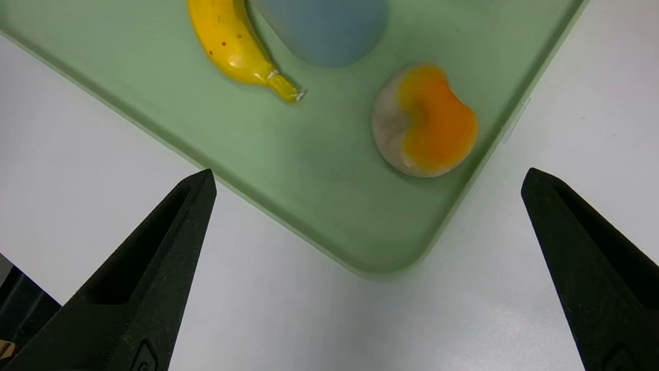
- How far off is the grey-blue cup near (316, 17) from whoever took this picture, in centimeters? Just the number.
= 18.7
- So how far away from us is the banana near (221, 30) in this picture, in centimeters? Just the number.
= 24.3
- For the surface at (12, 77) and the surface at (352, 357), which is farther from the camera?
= surface at (12, 77)
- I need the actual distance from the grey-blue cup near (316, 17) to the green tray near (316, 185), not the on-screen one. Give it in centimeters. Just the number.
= 10.2
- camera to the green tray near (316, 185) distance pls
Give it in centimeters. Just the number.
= 25.4
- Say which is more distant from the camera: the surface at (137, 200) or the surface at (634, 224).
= surface at (137, 200)
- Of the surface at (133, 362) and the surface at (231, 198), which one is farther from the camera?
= surface at (231, 198)
